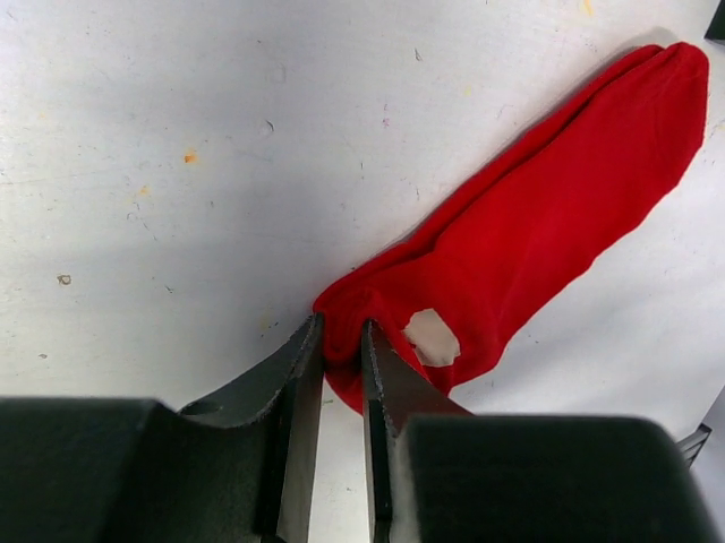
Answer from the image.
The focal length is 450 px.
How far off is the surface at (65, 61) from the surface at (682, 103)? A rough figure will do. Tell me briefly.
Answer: About 22 cm apart.
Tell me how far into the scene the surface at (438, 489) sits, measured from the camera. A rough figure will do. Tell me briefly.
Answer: Roughly 3 cm from the viewpoint.
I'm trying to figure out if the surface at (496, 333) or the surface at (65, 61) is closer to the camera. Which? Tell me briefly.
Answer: That's the surface at (65, 61).
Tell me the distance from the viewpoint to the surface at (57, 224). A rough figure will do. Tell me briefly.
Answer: Roughly 10 cm from the viewpoint.
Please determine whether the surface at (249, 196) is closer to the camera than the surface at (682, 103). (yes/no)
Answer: Yes
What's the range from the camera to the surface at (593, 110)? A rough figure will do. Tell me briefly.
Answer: I'd say 17 cm.
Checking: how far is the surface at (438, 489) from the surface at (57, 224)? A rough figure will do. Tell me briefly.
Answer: approx 11 cm
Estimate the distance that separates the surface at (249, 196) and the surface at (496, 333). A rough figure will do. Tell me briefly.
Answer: That's roughly 12 cm.
